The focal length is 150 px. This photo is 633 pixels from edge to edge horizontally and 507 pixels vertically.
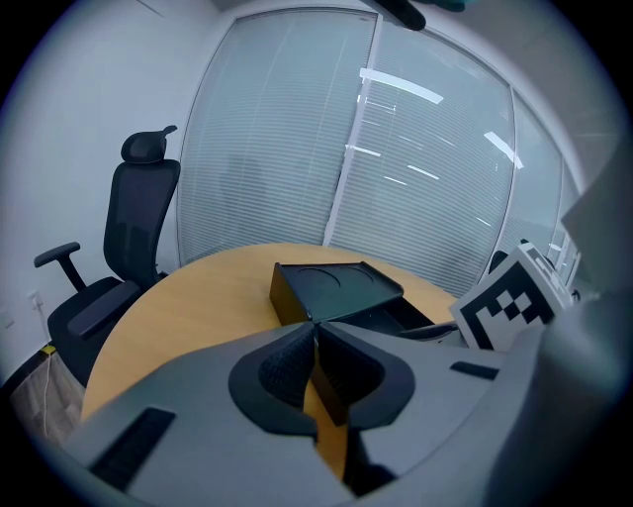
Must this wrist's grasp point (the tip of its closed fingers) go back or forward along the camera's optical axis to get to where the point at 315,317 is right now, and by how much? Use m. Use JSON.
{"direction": "forward", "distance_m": 0.063}

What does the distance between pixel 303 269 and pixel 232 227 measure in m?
0.707

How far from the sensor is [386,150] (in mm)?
573

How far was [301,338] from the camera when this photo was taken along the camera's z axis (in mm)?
85

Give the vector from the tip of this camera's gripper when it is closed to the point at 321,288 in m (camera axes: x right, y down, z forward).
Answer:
(0.002, 0.005, 0.127)

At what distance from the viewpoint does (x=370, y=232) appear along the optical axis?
704 millimetres

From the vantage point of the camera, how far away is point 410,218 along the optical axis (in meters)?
0.654

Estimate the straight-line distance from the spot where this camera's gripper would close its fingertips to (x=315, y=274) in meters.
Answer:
0.163

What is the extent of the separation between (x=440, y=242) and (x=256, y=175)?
102.5cm

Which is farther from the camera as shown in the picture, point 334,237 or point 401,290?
point 334,237

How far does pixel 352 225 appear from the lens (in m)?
0.706

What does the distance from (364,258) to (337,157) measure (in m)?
0.484

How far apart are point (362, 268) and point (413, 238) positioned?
0.517m

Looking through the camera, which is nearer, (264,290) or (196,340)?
(196,340)

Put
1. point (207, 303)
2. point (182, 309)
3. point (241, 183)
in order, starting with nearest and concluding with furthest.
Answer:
point (182, 309)
point (207, 303)
point (241, 183)

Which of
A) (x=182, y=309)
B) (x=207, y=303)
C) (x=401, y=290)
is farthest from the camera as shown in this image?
(x=401, y=290)

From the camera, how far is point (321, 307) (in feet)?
0.634

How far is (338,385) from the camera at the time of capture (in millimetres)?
80

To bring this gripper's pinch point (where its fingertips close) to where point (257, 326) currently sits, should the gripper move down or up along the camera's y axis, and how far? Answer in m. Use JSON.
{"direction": "down", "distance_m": 0.061}

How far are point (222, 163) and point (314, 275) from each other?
33.60 inches

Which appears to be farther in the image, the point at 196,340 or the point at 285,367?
the point at 196,340

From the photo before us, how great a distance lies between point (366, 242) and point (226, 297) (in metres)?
0.647

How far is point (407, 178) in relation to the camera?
599 mm

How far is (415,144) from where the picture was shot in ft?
1.764

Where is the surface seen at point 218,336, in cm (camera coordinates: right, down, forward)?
(-13.7, 11.7, 17.2)

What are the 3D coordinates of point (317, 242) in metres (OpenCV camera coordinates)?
(0.010, -0.054, 0.755)

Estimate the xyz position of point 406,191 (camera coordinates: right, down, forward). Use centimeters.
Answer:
(42.8, -29.0, 61.9)
